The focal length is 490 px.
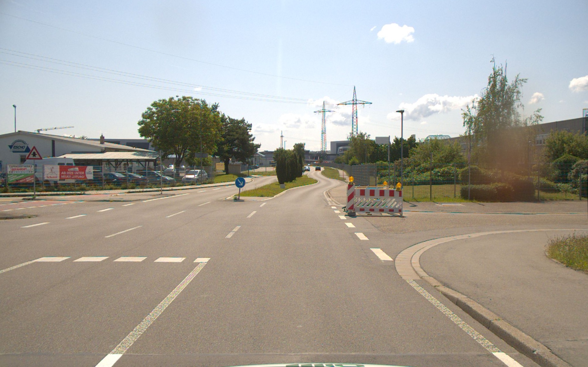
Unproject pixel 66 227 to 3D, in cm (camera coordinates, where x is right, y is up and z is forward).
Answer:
(-697, -133, 1481)

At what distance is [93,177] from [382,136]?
23763 millimetres

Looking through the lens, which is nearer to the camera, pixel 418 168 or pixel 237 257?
pixel 237 257

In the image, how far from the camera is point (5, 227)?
14.9 m

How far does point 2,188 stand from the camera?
34178 millimetres

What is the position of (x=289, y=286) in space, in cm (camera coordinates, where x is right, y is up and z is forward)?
(-13, -143, 699)

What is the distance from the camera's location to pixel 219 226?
15013 millimetres

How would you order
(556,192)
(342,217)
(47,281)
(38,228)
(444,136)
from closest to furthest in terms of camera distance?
(47,281), (38,228), (342,217), (556,192), (444,136)

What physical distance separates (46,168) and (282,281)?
112 ft

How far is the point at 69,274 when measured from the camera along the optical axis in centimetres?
765

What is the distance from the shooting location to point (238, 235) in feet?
42.2

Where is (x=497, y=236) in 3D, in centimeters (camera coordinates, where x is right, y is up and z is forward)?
(535, -143, 1330)

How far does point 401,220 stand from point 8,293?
1342 cm

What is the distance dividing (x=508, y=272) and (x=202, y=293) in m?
4.76

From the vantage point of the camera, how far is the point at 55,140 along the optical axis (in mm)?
64647

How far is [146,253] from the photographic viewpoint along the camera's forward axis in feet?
31.9

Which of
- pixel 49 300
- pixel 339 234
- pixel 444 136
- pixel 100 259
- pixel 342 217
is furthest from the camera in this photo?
pixel 444 136

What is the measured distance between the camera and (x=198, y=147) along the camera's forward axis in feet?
227

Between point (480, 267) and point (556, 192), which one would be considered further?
point (556, 192)

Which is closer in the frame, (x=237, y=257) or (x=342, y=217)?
(x=237, y=257)

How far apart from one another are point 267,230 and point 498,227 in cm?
730

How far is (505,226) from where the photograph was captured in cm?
1551

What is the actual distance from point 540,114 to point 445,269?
1146 inches
